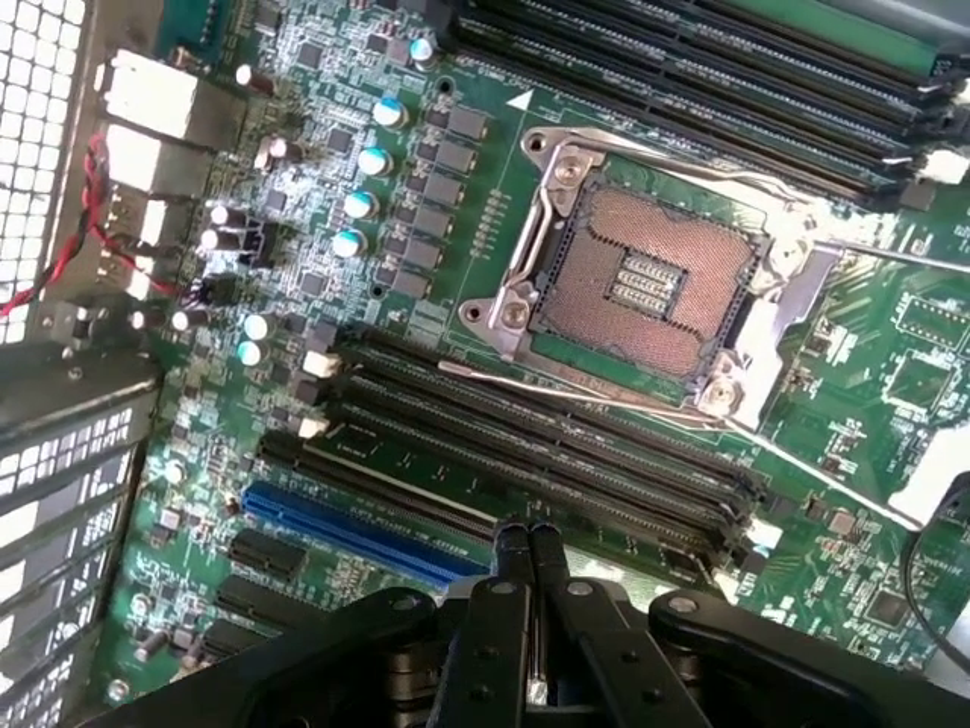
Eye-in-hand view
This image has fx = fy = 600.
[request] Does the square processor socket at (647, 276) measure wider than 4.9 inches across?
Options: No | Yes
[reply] No
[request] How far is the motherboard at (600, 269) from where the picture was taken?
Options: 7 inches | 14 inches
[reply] 7 inches
